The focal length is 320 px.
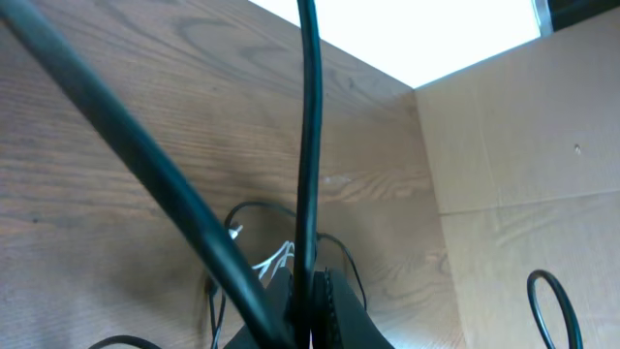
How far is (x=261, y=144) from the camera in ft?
1.568

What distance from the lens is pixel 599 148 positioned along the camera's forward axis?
721 mm

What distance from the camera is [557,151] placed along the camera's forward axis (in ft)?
2.529

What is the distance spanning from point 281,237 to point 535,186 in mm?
703

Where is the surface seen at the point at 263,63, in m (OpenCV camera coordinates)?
(-0.082, -0.183, 0.519)

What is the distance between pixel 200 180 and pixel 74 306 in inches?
6.82

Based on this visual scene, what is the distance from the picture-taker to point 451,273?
3.068 feet

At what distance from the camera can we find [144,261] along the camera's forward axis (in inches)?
12.68

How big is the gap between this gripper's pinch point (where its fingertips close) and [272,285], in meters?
0.020

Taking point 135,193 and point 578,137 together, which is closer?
point 135,193

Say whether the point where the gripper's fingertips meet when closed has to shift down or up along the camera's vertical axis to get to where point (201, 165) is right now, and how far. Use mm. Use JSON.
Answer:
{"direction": "up", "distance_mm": 45}

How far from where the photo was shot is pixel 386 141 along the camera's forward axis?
31.46 inches

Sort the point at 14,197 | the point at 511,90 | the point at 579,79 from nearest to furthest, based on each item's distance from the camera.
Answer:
the point at 14,197 < the point at 579,79 < the point at 511,90

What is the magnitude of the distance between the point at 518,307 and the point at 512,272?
9.1 cm

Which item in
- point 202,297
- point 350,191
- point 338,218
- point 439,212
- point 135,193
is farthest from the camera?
point 439,212

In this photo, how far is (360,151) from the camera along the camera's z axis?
693 millimetres

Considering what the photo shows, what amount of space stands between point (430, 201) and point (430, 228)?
0.288ft

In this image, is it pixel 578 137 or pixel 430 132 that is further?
pixel 430 132

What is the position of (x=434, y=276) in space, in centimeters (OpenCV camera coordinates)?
(33.0, 27.7, 84.7)

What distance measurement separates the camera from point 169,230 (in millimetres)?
347

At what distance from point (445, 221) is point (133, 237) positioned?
86.0 centimetres

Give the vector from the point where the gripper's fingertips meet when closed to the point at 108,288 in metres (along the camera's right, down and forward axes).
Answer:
(-0.191, 0.074, 0.198)

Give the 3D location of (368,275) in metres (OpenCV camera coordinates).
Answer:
(0.109, 0.198, 0.614)

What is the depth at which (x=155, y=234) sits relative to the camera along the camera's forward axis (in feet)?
1.101

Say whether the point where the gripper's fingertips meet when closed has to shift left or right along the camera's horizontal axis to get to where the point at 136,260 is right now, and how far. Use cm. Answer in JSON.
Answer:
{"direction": "left", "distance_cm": 17.7}

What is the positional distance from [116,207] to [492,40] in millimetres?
903

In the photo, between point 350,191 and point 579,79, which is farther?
point 579,79
